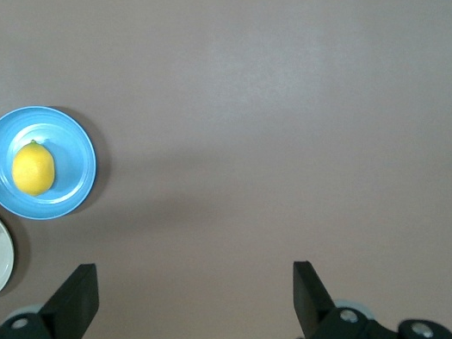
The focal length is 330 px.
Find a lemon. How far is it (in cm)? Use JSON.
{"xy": [33, 170], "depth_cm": 53.7}
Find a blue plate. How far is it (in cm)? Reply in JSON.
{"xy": [42, 124], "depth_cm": 58.4}
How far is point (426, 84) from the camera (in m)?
0.594
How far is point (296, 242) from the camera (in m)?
0.618
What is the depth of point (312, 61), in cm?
58.7
